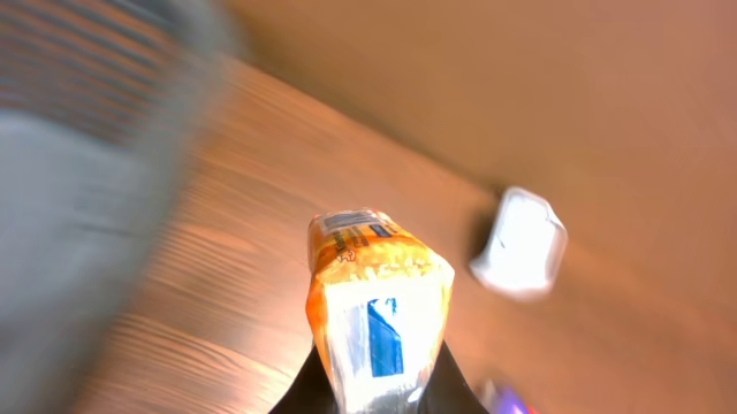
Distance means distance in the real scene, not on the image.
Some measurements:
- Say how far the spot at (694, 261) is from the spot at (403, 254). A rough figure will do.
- 795mm
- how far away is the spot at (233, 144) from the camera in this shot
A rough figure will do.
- 515mm
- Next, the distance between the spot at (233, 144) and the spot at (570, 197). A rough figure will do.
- 525mm
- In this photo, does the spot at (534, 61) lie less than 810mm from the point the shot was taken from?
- yes
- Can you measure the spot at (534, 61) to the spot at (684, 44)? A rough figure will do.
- 136mm
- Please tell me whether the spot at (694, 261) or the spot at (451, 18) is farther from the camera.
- the spot at (694, 261)
